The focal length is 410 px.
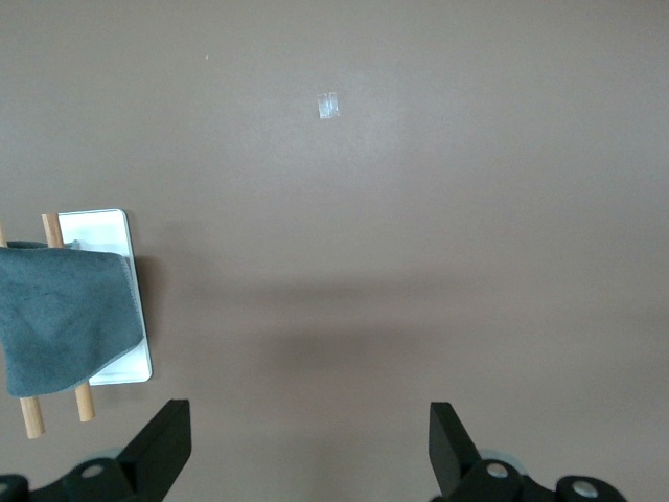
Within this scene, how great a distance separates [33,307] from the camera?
42.7 centimetres

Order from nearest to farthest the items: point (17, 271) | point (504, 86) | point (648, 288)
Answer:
point (17, 271)
point (504, 86)
point (648, 288)

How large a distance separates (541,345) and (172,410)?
1.782ft

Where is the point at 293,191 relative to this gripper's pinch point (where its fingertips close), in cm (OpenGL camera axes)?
(-4.8, 14.5, -36.4)

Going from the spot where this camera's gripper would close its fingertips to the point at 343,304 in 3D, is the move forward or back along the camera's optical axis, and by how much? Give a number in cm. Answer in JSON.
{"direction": "forward", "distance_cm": 38.7}

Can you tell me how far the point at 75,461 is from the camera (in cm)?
59.8

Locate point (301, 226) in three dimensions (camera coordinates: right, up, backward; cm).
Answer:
(-4.8, 3.8, -53.5)

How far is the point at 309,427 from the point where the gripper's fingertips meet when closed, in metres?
0.457

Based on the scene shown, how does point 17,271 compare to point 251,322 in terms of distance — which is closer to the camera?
point 17,271

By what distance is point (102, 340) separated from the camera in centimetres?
48.1

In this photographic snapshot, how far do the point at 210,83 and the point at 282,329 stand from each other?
33.4 cm

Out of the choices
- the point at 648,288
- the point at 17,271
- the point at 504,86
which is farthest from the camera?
the point at 648,288

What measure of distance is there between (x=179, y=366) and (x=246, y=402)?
0.352 ft

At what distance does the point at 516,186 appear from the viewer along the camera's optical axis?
1.716ft

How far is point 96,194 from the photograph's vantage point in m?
0.532

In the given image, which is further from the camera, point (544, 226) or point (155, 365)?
point (155, 365)

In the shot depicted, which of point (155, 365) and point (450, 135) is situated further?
point (155, 365)

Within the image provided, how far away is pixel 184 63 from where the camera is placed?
504mm

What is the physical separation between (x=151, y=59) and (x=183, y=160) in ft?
0.424

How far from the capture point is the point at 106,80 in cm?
50.8

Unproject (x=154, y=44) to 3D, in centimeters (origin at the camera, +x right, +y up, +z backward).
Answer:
(-22.9, 26.3, -50.1)

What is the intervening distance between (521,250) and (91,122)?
23.02 inches

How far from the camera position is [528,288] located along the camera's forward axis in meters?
0.544

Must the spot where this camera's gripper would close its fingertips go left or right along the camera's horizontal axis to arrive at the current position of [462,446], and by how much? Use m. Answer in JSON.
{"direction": "right", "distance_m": 0.046}

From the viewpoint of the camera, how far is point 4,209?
53.8 centimetres

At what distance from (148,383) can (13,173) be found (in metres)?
0.335

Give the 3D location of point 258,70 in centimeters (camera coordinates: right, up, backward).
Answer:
(-9.9, 23.1, -50.4)
